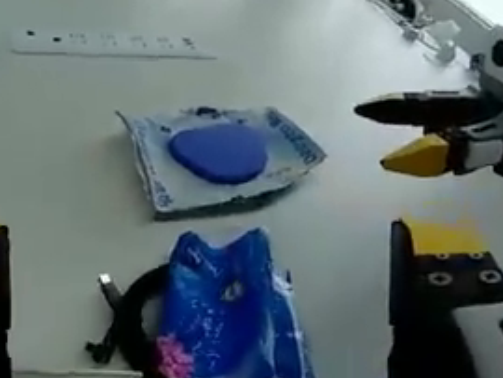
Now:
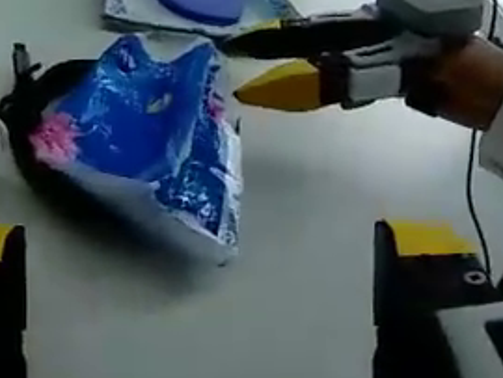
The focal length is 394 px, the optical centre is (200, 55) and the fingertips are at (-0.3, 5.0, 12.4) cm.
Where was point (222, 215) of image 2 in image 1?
[300, 366]
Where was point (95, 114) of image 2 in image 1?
[191, 325]
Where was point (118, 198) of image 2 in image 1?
out of view
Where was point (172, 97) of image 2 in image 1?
[242, 286]
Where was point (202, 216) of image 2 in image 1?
[290, 376]
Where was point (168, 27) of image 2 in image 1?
[212, 203]
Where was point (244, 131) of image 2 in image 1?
[294, 278]
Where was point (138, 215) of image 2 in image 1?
out of view
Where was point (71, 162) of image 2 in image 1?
out of view
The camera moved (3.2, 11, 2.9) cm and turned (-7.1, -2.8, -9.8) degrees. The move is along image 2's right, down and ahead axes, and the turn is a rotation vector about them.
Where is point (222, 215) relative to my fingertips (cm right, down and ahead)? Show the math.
In image 1: (300, 366)
Lens distortion: too large to triangulate
Depth ≈ 18.1 cm
Right of the camera ≈ 1.1 cm
Down from the camera ≈ 7.8 cm
From the fingertips = (right, down, depth) − fingertips = (1.1, 7.8, 18.1) − (-0.3, 5.0, 12.4) = (1.4, 2.8, 5.7) cm
Would the fingertips close on that exact spot? no
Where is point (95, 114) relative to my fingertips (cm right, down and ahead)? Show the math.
In image 1: (191, 325)
Lens distortion: too large to triangulate
Depth ≈ 19.6 cm
Right of the camera ≈ -5.4 cm
Down from the camera ≈ 3.0 cm
From the fingertips = (right, down, depth) − fingertips = (-5.4, 3.0, 19.6) − (-0.3, 5.0, 12.4) = (-5.1, -2.0, 7.2) cm
Would the fingertips close on that exact spot? no
